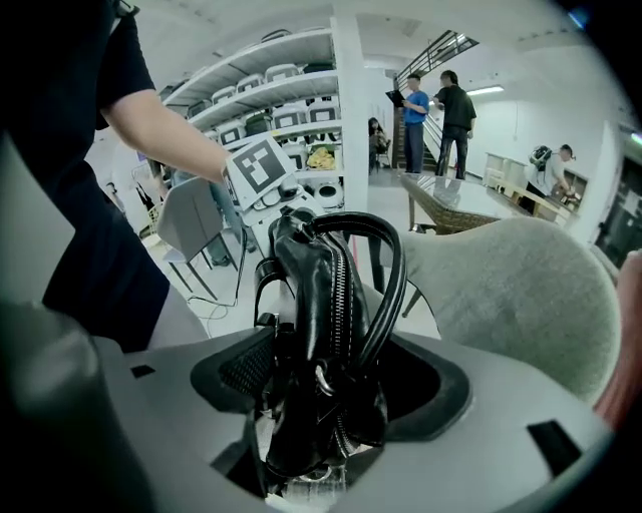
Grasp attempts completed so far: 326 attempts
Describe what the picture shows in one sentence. A wide-angle view of a bright white room with a black bag in the foreground, a person's arm holding a square black-and-white marker, stocked shelves, chairs, and people standing near a staircase.
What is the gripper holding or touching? It is holding a shiny black bag with a metal zipper.
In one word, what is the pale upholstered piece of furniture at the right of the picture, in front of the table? Chair
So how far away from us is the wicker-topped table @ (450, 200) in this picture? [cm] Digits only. 44
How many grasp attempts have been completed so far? So far, 326 grasp attempts have been completed.
